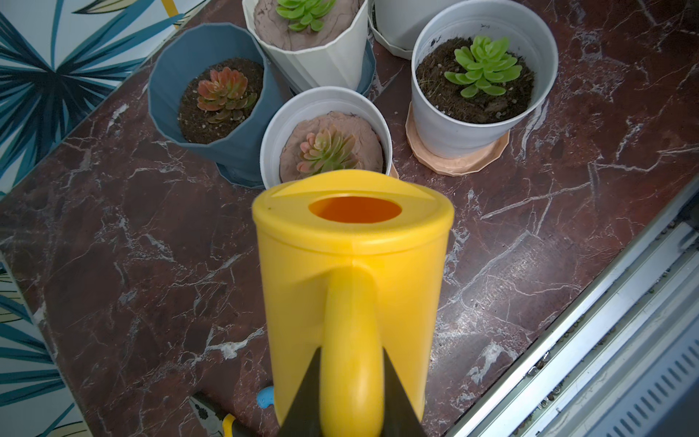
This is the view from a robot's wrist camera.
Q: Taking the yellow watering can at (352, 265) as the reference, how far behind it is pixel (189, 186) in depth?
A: 30.2 cm
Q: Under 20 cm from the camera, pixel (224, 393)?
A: nope
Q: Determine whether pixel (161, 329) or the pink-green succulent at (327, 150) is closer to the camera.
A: the pink-green succulent at (327, 150)
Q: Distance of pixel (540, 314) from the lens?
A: 30.4 cm
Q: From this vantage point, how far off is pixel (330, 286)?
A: 7.8 cm
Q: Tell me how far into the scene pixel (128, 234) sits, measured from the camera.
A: 38.5 cm
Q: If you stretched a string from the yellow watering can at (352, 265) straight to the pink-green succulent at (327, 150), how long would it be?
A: 18.3 cm
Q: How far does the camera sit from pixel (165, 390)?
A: 34.3 cm
